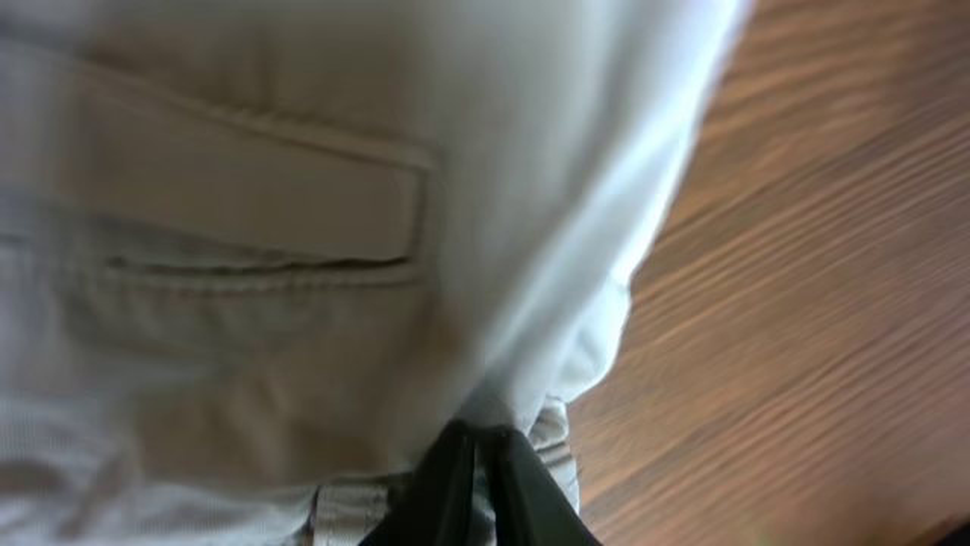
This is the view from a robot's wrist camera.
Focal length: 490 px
Please estimate how far the white garment at pixel (338, 188) lies ahead of the gripper tips along its pointing axis. Give it in cm. A rough figure will do. Answer in JSON.
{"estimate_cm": 4}

Does the ray from the fingers go within 3.1 cm of the white garment at pixel (338, 188)? Answer in JSON.
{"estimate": false}

